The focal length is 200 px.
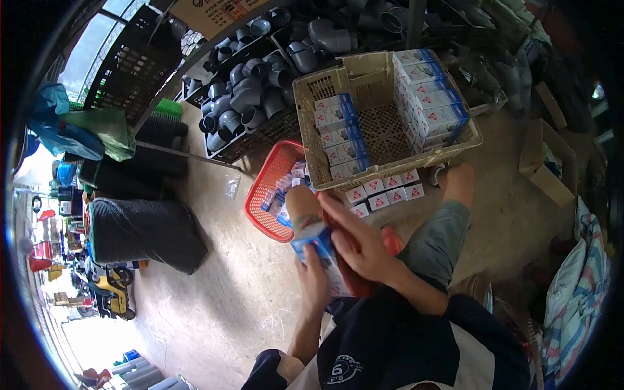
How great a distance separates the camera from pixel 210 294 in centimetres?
131.3

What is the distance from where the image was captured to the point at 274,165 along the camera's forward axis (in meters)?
0.990

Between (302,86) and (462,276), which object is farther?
(462,276)

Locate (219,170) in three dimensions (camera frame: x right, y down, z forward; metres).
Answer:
(-0.721, -0.213, 1.355)

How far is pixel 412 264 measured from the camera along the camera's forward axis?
1.592 ft

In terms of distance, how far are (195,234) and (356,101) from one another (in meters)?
1.389

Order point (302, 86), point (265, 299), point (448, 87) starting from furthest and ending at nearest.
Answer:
point (265, 299) > point (302, 86) > point (448, 87)

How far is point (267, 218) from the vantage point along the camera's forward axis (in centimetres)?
101.3

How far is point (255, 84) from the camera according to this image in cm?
77.3

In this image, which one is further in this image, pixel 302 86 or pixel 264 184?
pixel 264 184

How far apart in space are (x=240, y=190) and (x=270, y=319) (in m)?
0.893

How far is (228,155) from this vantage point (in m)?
1.029

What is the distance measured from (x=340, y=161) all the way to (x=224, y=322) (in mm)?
1528

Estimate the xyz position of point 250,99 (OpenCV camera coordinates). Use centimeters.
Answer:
(-29.0, -44.3, 77.8)

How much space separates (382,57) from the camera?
493 mm

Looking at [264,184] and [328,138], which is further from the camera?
[264,184]

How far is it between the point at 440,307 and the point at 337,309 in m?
0.245

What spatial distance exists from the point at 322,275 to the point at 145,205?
1.397m

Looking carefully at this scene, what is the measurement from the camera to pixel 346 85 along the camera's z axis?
594 mm

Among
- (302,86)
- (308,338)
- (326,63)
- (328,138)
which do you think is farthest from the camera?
(326,63)

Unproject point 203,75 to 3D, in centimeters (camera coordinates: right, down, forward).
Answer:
(-37.3, -41.0, 48.8)

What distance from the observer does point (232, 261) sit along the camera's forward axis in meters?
1.245

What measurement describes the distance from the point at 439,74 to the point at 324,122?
0.398 meters
